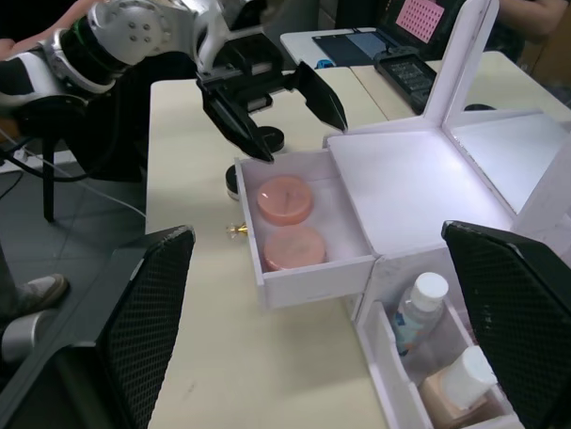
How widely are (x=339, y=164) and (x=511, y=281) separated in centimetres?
28.6

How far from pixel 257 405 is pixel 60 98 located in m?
0.335

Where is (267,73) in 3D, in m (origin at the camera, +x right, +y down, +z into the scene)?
(-0.015, -0.119, 0.311)

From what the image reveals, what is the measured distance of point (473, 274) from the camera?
89mm

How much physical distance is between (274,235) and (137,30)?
0.211 m

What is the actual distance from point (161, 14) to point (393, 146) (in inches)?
9.66

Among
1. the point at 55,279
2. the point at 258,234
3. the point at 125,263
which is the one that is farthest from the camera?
the point at 55,279

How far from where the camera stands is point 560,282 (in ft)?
0.215

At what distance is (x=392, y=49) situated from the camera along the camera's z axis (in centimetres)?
73.2

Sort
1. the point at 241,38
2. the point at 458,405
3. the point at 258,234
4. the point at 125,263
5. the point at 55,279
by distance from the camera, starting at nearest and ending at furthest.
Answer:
the point at 125,263 → the point at 458,405 → the point at 241,38 → the point at 258,234 → the point at 55,279

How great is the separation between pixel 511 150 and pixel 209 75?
11.56 inches

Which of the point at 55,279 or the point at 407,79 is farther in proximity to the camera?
the point at 55,279

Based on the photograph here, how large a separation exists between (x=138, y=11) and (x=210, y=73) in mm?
82

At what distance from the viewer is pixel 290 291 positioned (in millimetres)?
292

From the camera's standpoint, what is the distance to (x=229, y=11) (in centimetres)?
26.0

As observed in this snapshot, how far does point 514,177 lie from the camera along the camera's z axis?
32.7cm

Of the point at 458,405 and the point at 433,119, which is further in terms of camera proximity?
the point at 433,119

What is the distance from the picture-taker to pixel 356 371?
0.338 meters

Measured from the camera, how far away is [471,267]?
0.090 metres

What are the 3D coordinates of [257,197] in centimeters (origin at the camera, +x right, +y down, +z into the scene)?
(-2.7, -1.7, 36.1)

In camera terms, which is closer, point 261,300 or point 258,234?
point 261,300

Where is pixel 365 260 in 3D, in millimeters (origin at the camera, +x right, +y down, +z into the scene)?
(62, 35, 285)

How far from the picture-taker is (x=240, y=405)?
0.316m
